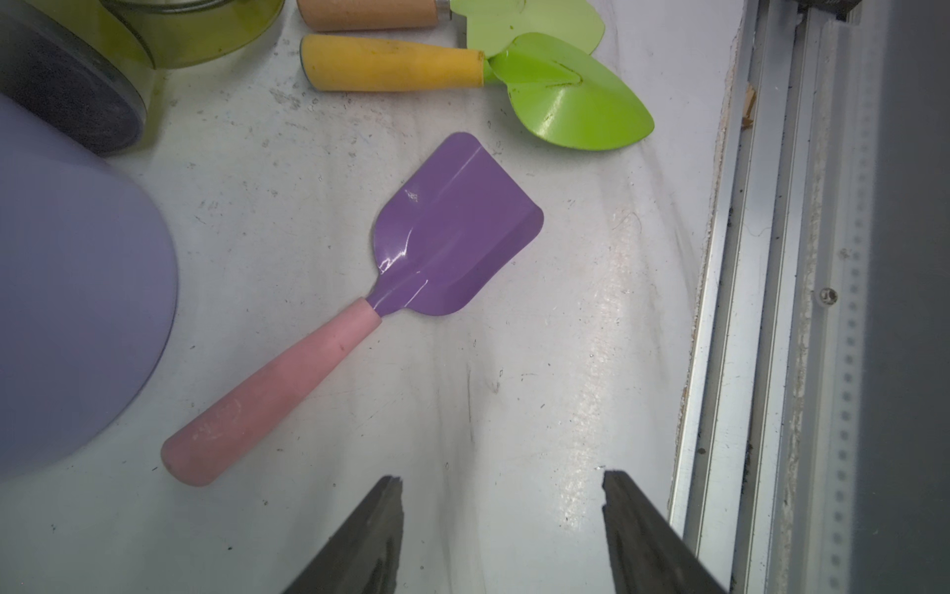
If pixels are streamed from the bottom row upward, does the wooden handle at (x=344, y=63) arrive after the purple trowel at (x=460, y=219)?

yes

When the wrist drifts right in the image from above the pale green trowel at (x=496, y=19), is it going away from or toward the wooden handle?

away from

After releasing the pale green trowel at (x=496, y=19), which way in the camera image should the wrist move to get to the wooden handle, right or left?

left

